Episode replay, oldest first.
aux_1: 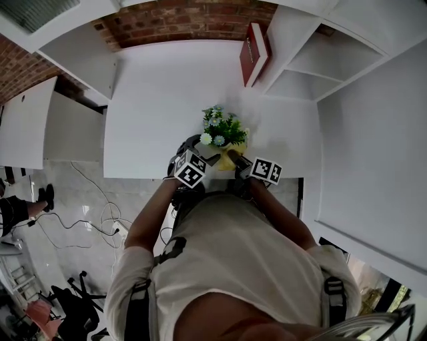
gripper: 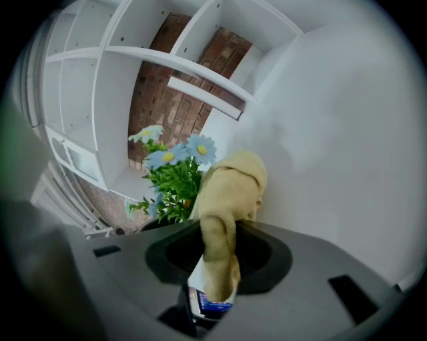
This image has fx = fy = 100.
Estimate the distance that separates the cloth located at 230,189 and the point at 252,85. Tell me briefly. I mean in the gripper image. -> roughly 35.9 cm
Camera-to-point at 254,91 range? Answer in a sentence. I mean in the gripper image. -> The point at 254,91 sits about 24.1 cm away.
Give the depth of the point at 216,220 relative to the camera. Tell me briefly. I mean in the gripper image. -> Around 6.7 cm.
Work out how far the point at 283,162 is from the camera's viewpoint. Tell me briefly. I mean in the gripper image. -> Maybe 13.4 cm.
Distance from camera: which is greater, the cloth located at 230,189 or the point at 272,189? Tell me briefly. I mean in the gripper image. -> The point at 272,189, by depth.
